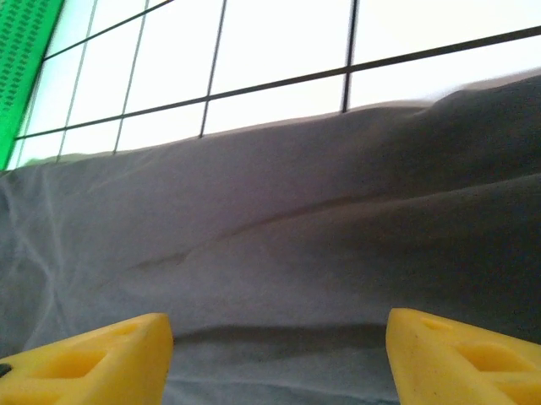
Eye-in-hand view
Q1. What's the camera depth reading for the spot at (274, 359) (cm)?
A1. 15.5

Q2. I want to know how far the spot at (144, 108) is from the camera. In cm, please.
A2. 26.5

Q3. Please tell me the depth of the spot at (45, 46) as seen from the camera. In cm, please.
A3. 39.5

